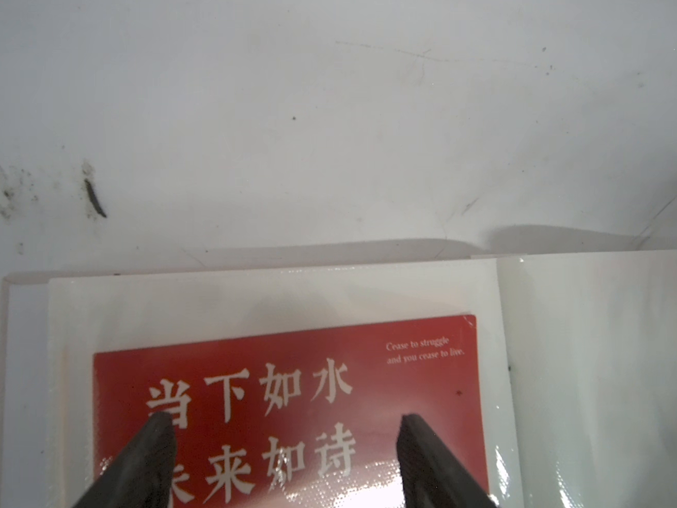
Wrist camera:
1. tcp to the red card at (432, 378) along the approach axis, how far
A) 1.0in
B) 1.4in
B
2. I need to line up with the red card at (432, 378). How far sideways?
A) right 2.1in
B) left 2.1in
A
